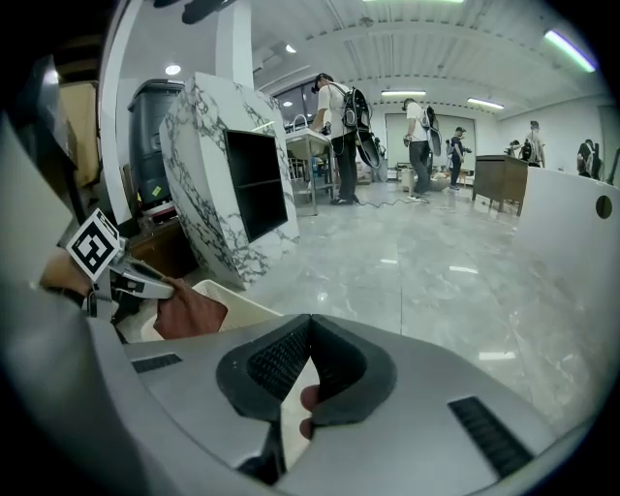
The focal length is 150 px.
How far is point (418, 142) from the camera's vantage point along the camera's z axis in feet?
5.616

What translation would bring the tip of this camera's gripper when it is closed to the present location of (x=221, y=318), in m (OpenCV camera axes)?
(-0.193, 0.115, 0.169)

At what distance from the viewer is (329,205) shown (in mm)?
1727

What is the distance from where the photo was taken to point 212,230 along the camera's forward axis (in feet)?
1.533

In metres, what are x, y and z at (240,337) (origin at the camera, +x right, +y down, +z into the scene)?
(-0.039, 0.052, 0.068)

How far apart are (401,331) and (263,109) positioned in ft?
3.108

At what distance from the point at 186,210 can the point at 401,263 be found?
0.977m

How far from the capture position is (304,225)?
118.9cm

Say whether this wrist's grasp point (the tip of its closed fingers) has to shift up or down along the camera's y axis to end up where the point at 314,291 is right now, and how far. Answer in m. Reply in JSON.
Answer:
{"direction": "down", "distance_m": 0.122}

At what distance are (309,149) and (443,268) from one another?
4.609 feet

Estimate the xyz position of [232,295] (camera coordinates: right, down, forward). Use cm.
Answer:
(-19.3, 13.1, 32.5)

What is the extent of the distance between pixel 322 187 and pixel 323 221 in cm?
87.4

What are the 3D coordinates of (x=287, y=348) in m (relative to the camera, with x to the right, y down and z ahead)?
(-0.014, 0.063, 0.076)

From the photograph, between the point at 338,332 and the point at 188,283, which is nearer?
the point at 338,332

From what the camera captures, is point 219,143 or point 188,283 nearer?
point 219,143

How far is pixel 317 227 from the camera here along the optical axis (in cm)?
111.5

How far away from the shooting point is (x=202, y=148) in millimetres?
328

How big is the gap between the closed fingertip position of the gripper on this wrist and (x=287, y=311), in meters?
0.381

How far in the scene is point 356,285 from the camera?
0.514 metres

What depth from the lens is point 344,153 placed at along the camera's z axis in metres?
1.456

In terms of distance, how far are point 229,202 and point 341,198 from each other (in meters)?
1.491

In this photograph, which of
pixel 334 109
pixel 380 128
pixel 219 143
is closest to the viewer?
pixel 219 143

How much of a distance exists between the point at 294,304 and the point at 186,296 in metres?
0.322

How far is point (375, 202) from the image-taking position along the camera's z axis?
165.9 centimetres

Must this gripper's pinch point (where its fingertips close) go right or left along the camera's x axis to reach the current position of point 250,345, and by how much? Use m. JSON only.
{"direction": "left", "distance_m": 0.024}

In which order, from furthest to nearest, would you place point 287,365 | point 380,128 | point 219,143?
point 380,128
point 219,143
point 287,365

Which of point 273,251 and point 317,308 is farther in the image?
point 273,251
